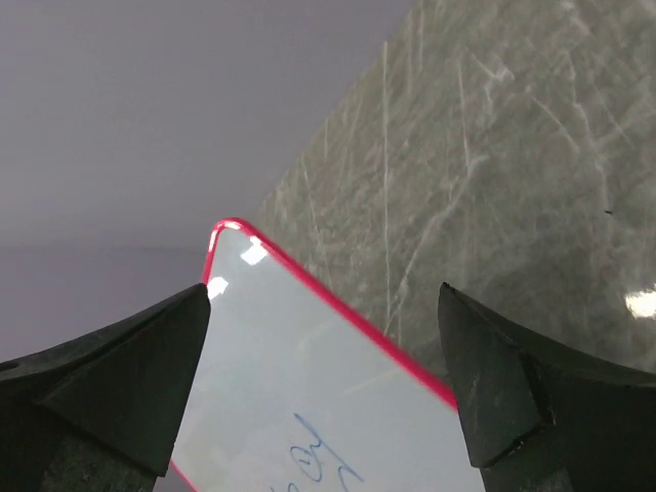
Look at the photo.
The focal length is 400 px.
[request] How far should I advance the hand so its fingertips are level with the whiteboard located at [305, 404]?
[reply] 0.4 in
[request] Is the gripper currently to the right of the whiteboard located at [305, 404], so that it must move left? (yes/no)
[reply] yes
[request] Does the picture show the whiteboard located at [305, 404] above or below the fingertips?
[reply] below
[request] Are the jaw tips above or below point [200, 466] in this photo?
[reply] above
